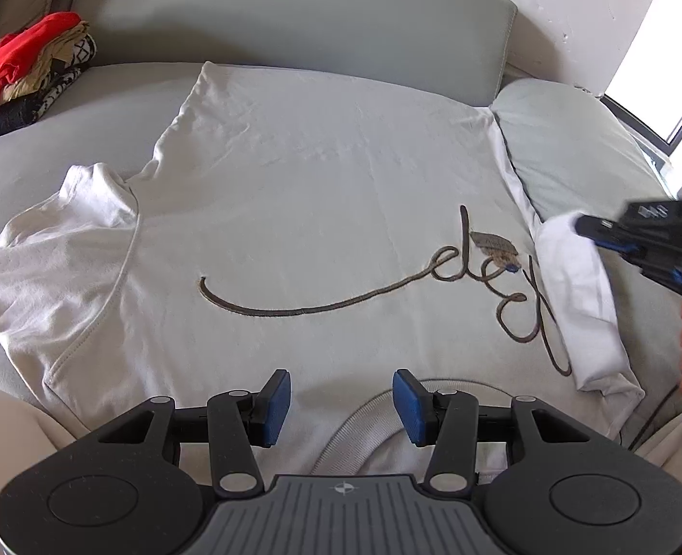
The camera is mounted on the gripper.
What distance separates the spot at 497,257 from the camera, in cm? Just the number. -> 27.8
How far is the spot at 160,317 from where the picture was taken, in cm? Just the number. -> 17.5
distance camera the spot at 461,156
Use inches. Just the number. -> 16.3
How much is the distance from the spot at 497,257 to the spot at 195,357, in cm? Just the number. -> 23.9
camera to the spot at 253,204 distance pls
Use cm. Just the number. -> 25.4
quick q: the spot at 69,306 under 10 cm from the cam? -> no
